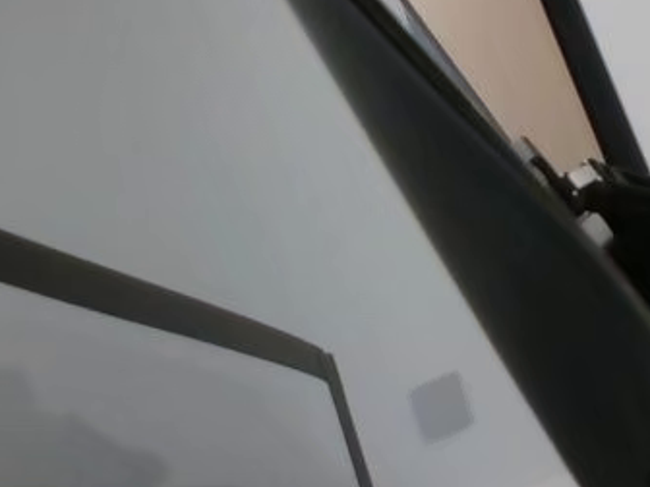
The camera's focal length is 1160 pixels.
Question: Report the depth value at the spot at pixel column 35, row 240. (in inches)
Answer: around 12.0 in

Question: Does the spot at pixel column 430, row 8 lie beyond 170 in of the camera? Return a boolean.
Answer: false

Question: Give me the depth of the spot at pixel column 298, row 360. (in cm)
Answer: around 44.3 cm

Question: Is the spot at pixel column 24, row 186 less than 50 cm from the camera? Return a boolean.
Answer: true

